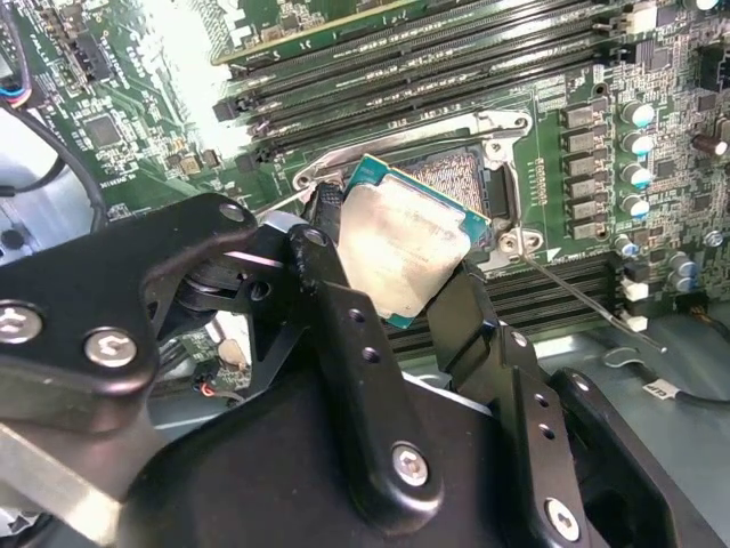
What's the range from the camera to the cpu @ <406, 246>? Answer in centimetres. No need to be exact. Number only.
14
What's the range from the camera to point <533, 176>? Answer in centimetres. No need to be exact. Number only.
20
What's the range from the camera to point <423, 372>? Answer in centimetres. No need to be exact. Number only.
25
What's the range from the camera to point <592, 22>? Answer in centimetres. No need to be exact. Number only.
16
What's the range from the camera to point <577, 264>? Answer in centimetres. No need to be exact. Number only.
22
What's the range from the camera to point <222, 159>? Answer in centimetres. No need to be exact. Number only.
19
